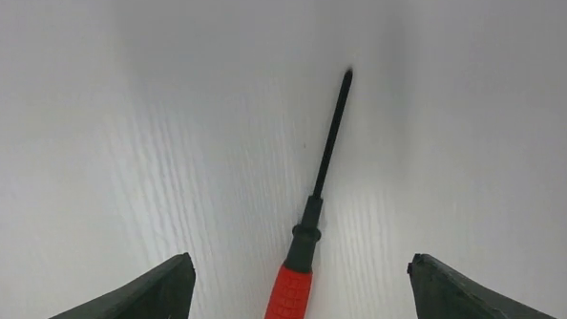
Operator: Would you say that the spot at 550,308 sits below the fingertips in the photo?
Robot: Yes.
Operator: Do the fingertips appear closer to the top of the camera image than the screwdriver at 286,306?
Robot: Yes.
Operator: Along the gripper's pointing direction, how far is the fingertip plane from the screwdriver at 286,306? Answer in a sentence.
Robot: Depth-wise, along the approach, the screwdriver at 286,306 lies in front of the fingers by 0.031 meters.
